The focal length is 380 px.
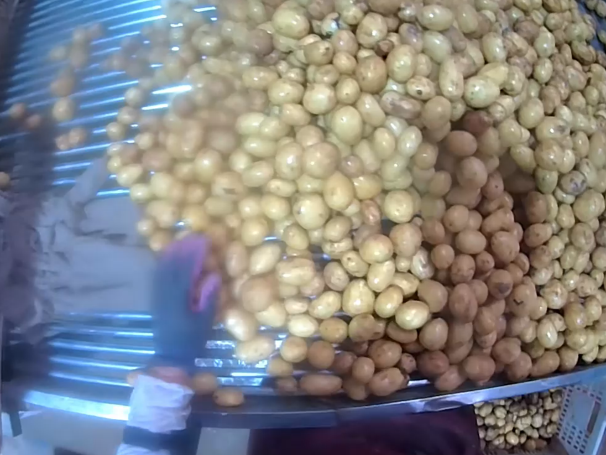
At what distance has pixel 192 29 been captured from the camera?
1.844 feet

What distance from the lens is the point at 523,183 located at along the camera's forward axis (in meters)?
0.51

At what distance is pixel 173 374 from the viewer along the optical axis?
403 millimetres

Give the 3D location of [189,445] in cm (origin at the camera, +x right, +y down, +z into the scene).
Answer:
(-13.1, 26.5, 39.0)

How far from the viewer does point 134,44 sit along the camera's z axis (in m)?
0.55

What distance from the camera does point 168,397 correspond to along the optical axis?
37.6 cm

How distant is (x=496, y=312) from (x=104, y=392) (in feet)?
2.04

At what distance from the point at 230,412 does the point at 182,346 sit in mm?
126

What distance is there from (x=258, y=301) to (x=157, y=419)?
0.20 m

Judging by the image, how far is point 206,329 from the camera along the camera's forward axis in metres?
0.44

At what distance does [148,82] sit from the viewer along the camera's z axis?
54.3 centimetres

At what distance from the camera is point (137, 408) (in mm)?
376

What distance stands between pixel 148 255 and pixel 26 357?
0.998 ft

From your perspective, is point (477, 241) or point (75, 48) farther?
point (75, 48)

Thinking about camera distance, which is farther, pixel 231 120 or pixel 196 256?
pixel 231 120

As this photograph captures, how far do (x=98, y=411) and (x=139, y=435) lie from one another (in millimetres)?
161

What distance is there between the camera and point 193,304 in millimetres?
439

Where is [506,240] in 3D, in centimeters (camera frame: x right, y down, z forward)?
(28.9, 1.6, 48.3)

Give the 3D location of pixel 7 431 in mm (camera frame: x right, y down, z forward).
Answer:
(-637, 457, 557)

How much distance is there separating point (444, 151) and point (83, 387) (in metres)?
0.67
